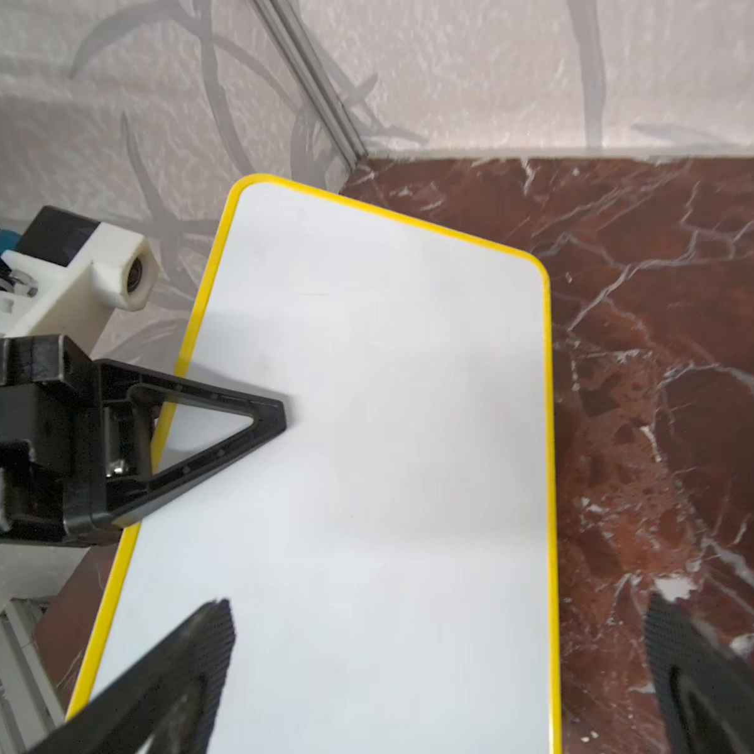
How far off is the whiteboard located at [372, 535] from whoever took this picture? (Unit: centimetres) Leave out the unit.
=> 21.7
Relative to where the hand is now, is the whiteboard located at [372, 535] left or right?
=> left
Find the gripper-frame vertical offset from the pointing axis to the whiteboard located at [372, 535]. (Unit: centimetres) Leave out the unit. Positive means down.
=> 7.6
